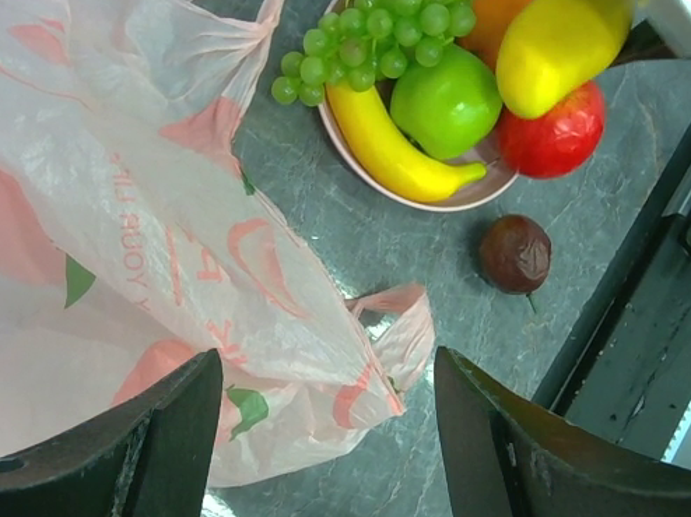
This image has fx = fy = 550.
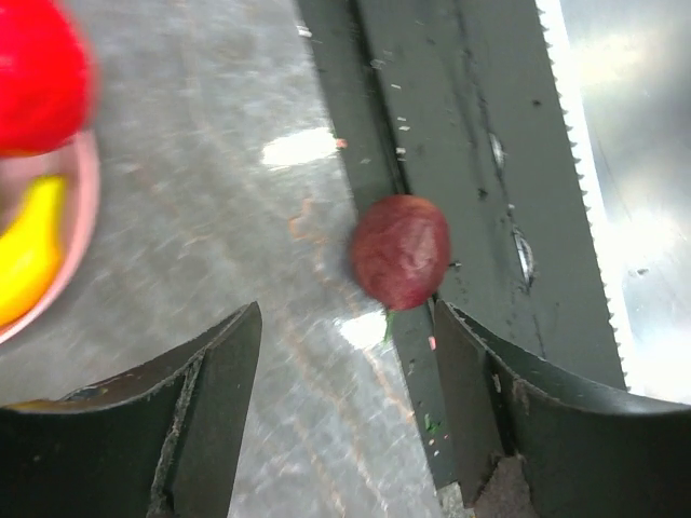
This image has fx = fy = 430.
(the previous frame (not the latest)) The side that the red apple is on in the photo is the right.
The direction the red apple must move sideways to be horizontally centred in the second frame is right.
